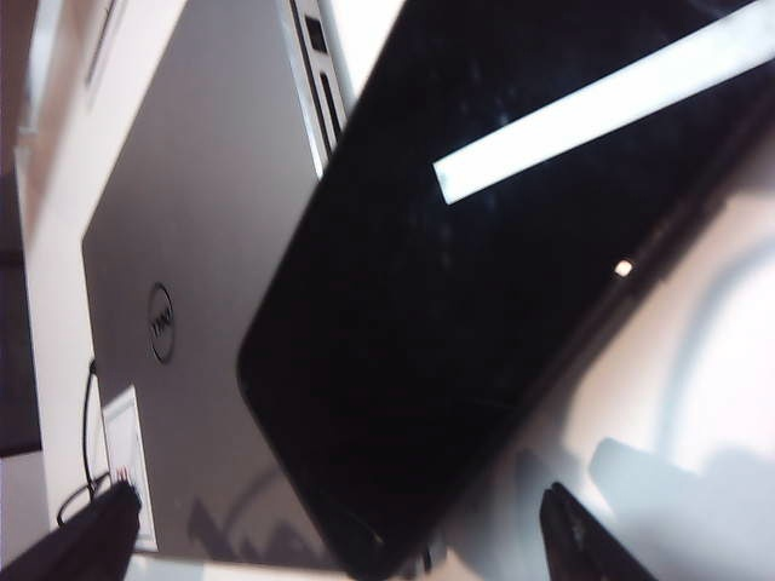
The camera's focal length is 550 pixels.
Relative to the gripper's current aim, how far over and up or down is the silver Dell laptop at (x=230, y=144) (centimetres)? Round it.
6 left and 2 up

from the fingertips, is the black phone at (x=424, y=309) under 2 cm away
Nope.

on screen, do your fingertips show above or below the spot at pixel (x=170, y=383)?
Below.

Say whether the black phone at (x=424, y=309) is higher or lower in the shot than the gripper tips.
Higher.

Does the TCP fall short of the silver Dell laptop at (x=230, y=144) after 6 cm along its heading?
Yep.

